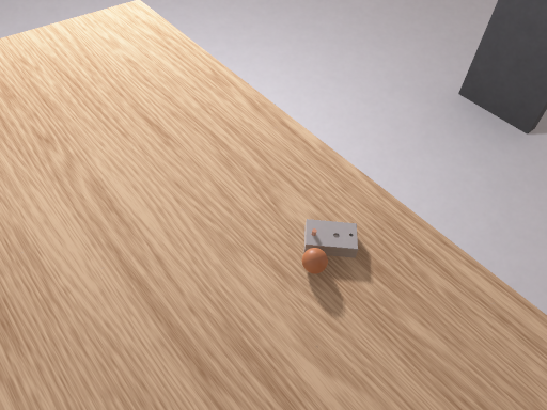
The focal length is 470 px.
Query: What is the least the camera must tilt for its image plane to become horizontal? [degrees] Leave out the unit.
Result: 41
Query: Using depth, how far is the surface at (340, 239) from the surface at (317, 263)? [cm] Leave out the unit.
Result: 5.0
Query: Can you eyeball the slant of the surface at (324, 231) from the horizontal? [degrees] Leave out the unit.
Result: 0
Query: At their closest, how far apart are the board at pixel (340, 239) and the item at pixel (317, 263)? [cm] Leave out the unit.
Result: 0.5
